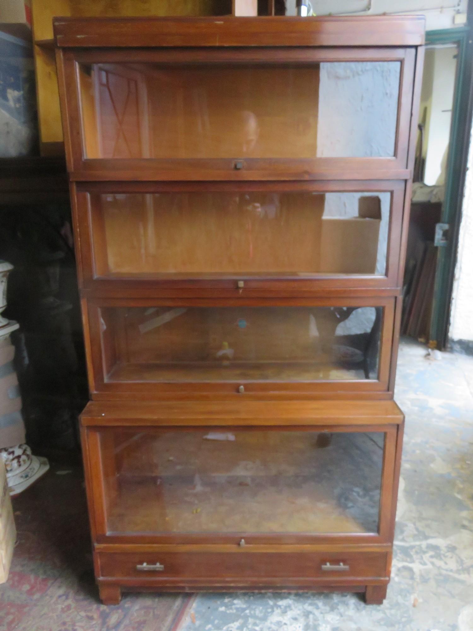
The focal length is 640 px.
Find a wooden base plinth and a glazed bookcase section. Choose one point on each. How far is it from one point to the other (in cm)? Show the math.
Wooden base plinth: pixel (370, 590), depth ≈ 184.7 cm
Glazed bookcase section: pixel (237, 112), depth ≈ 176.8 cm
Difference across the image ≈ 141.5 cm
Depth difference = 184.7 - 176.8 = 7.9 cm
Total distance = √(difference across the image² + depth difference²) = √(141.5² + 7.9²) = 141.7 cm
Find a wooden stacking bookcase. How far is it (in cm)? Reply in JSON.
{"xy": [239, 294], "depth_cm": 170.9}
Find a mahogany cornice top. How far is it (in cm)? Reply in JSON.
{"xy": [240, 30], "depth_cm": 155.0}
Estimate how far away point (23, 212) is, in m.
2.465
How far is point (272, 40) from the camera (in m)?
1.559
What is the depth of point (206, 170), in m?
1.625
